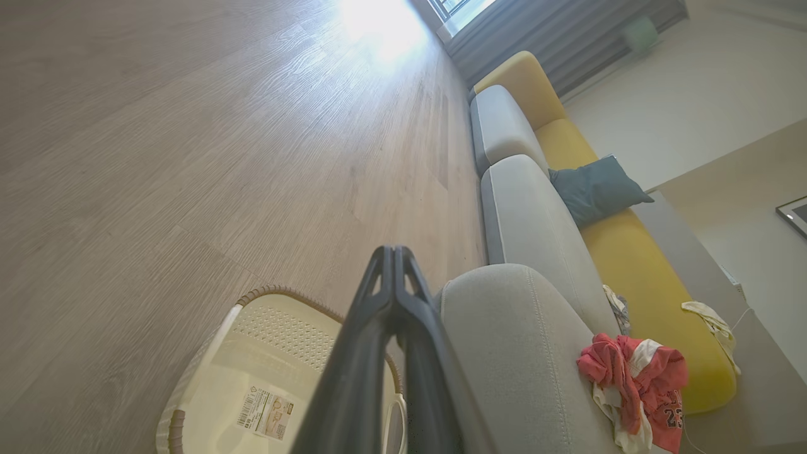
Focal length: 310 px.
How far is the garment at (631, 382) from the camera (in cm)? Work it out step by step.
Real size ≈ 19.2 cm
Endpoints: (577, 360), (681, 404)
Size in pixels = √((681 - 577)² + (404 - 360)²) = 113 px
Distance from the camera = focal length × real size / size in pixels = 310 × 19.2 / 113 = 52.7 cm
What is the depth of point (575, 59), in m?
3.05
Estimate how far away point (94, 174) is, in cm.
42.0
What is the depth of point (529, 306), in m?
0.62
